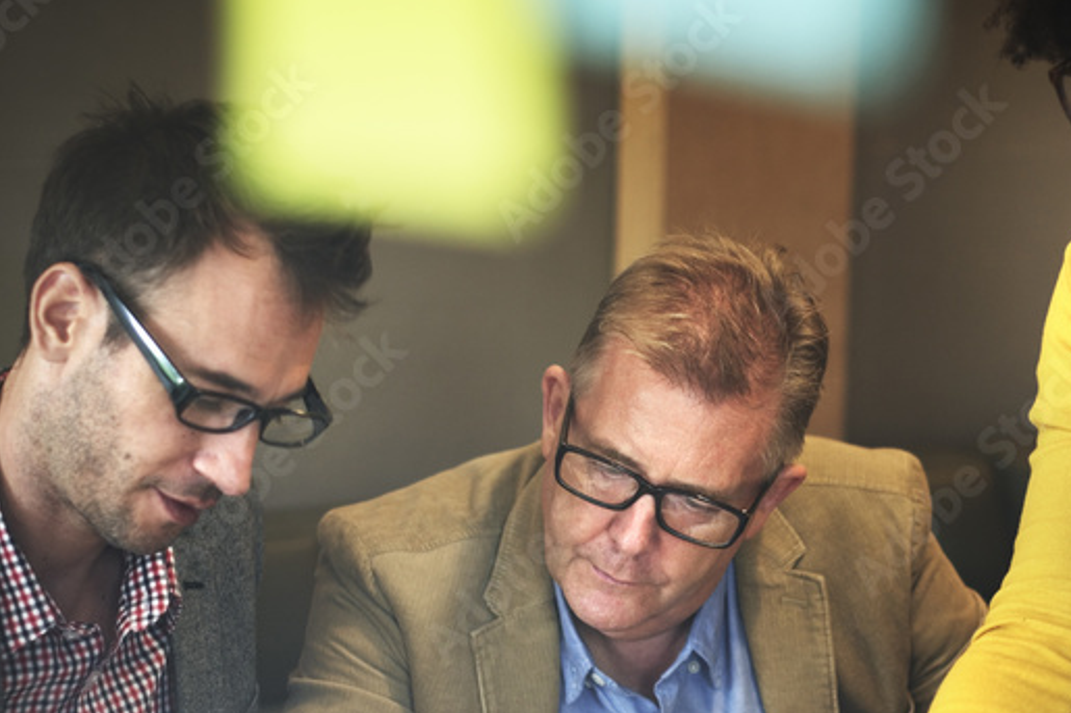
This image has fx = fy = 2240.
The true length of the black eyeglasses at x=215, y=404, not its pixel size, is 19 centimetres.
The distance from the camera to the black eyeglasses at x=215, y=404 is 144 centimetres.
